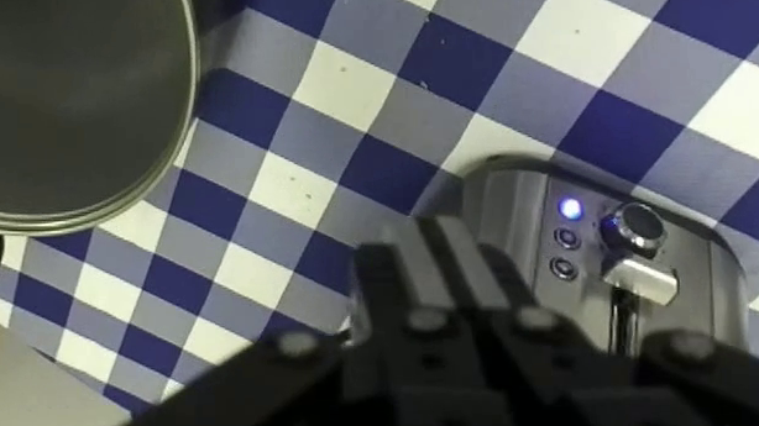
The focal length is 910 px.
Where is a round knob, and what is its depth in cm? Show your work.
Pixel: (631, 229)
Opposite edges: (602, 222), (665, 234)
Size in the image = √((665 − 602)² + (234 − 222)²) = 64 px
True size ≈ 2.4 cm
Distance from the camera = focal length × true size / size in the image = 910 × 2.4 / 64 = 34.1 cm
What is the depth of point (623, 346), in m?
0.32
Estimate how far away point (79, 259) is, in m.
0.65
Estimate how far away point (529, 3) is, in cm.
42.3
